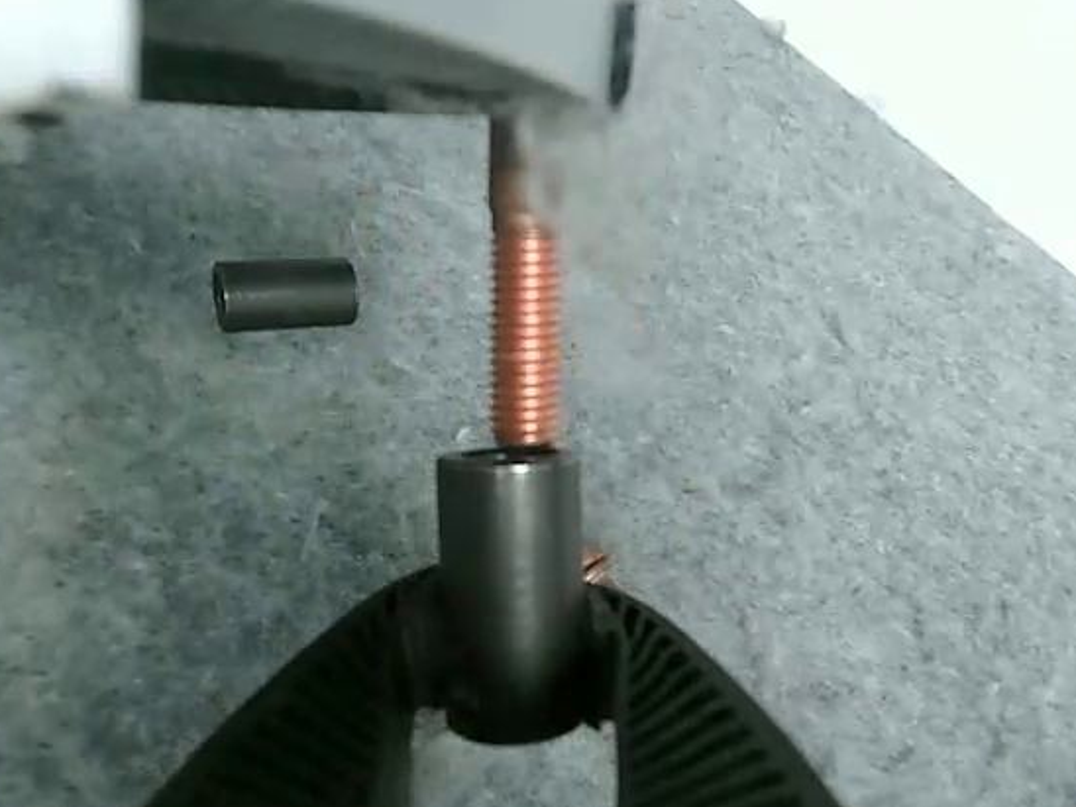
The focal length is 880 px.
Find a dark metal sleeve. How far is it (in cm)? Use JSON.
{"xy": [307, 291], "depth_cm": 22.1}
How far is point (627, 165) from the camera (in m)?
0.326
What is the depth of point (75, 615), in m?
0.170
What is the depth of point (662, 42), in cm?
39.2
